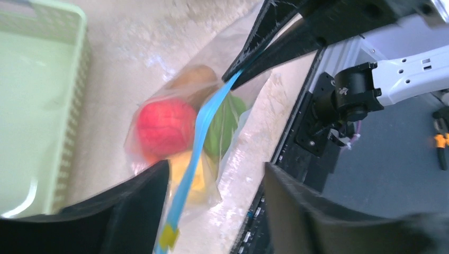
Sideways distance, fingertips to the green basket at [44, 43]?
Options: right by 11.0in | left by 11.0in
left by 11.0in

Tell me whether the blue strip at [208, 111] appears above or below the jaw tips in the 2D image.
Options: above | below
above

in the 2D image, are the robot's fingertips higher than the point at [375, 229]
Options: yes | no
yes

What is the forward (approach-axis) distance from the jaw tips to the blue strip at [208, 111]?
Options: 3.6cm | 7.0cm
3.6cm

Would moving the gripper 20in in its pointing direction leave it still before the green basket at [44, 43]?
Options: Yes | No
No

